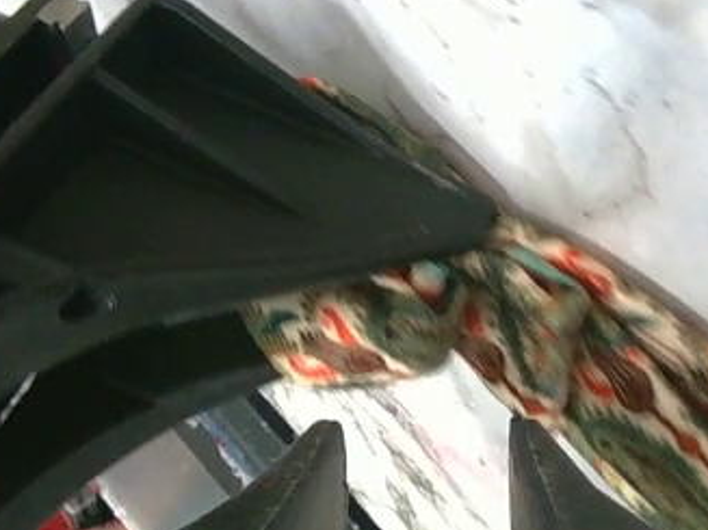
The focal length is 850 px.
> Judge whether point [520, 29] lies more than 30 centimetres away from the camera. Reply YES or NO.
NO
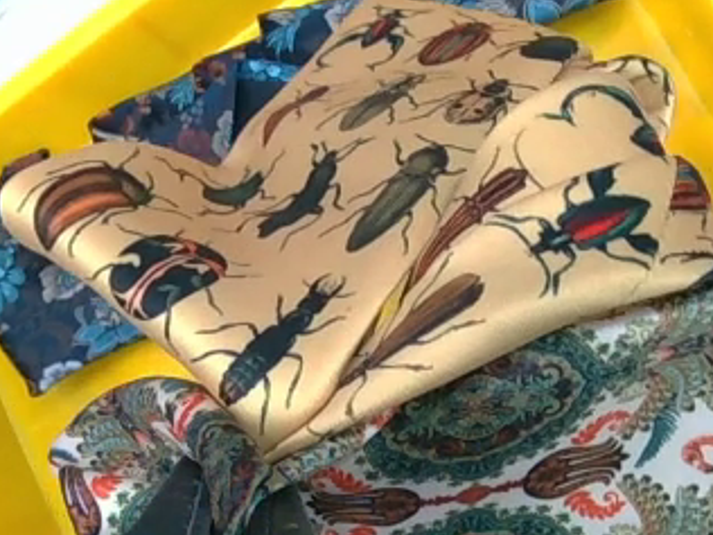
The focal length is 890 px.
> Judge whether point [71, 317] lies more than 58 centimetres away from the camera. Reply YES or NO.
NO
